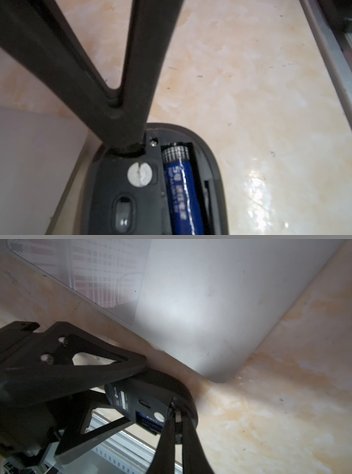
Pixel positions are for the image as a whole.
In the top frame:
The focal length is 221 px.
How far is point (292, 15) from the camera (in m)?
0.190
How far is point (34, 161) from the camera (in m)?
0.122
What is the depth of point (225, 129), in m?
0.135
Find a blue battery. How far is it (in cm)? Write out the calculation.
Pixel: (183, 193)
Edges: (168, 197), (196, 192)
Size in pixels = √((196 − 168)² + (197 − 192)²) = 28 px
True size ≈ 1.1 cm
Distance = focal length × true size ÷ size in pixels = 221 × 1.1 ÷ 28 = 8.7 cm
